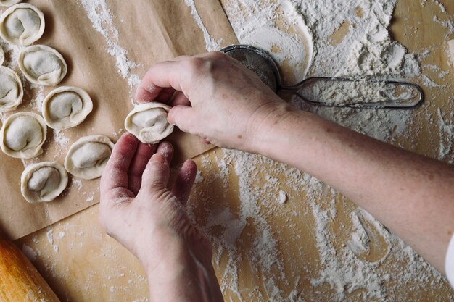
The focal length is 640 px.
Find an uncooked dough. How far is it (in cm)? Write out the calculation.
Position in the image: (66, 107)
Edge pixels: (43, 116), (89, 97)
Size in the image = sqrt((89 - 43)**2 + (116 - 97)**2) = 50 px
Real size ~ 5.0 cm
Depth = focal length * real size / size in the image = 640 * 5.0 / 50 = 64.0 cm
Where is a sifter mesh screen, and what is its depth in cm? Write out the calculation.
Position in the image: (256, 65)
Edge pixels: (225, 49), (278, 85)
Size in the image = sqrt((278 - 225)**2 + (85 - 49)**2) = 64 px
Real size ~ 6.4 cm
Depth = focal length * real size / size in the image = 640 * 6.4 / 64 = 64.0 cm
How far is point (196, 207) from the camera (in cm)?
64.8
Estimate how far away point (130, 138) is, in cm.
63.5
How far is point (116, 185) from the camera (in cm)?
61.2
